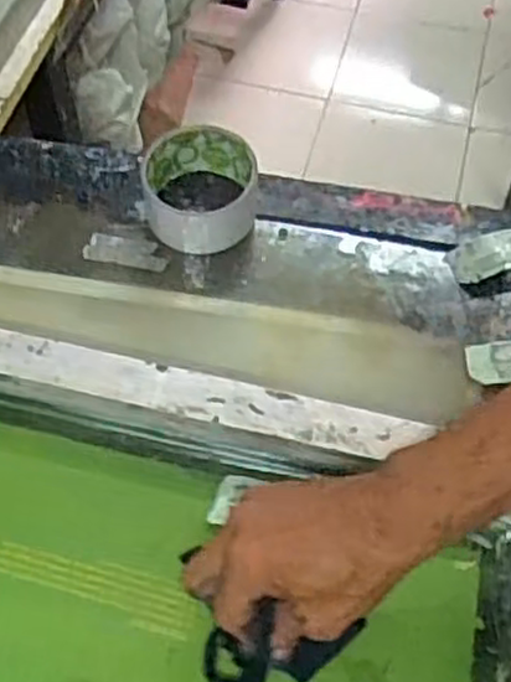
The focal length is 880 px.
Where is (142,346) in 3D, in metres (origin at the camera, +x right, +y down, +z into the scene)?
(-0.083, 0.003, 0.640)

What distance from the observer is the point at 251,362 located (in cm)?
64.2

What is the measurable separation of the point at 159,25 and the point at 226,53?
64.9cm

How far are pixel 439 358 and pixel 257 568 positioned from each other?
241mm

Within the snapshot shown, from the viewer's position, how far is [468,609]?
51.6 cm

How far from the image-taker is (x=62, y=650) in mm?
500

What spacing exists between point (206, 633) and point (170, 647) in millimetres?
21

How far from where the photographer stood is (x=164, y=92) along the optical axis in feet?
5.442

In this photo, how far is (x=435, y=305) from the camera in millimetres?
623

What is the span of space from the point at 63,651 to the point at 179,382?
0.540ft

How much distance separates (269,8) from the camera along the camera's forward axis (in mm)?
1872

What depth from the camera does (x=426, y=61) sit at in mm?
1902

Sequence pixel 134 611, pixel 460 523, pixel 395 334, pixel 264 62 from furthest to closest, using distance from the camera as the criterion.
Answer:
pixel 264 62, pixel 395 334, pixel 134 611, pixel 460 523

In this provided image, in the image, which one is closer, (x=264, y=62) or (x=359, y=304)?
(x=359, y=304)

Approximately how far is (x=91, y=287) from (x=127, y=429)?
0.147m

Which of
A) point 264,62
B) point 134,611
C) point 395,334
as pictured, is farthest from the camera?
point 264,62

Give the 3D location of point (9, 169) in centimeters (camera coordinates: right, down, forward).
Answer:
(-19.1, -13.3, 66.5)

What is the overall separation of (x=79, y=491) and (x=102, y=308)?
6.25 inches

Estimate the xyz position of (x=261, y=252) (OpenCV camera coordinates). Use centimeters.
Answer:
(0.4, -6.5, 63.7)

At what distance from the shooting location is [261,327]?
2.127 ft

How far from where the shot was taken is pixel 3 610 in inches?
20.10

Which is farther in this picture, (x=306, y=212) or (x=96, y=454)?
(x=306, y=212)

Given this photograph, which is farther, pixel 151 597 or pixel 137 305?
pixel 137 305
